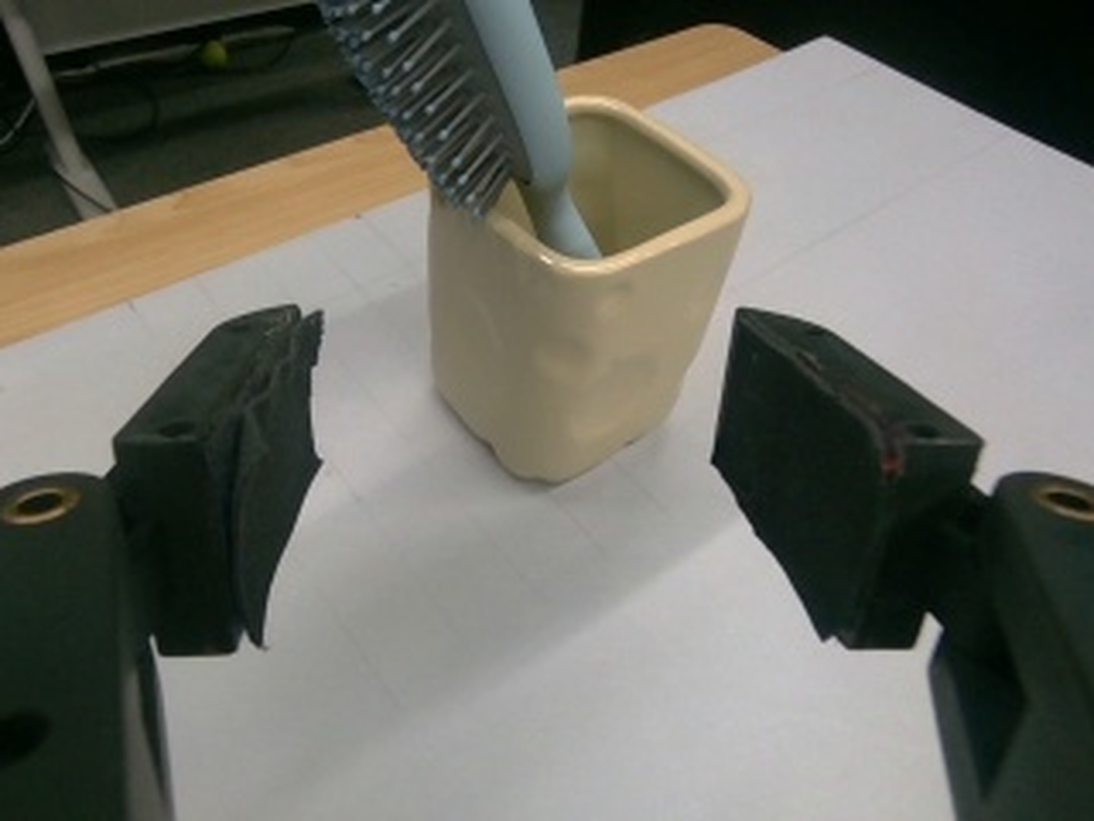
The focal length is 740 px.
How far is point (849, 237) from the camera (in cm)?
39.7
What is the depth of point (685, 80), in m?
0.54
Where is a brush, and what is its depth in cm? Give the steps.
Pixel: (449, 63)
Opposite edges: (408, 148), (559, 93)
Size in the image = sqrt((559 - 408)**2 + (148 - 93)**2) = 161 px
True size ~ 4.0 cm
Distance = focal length * true size / size in the image = 740 * 4.0 / 161 = 18.4 cm
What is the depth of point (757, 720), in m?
0.23
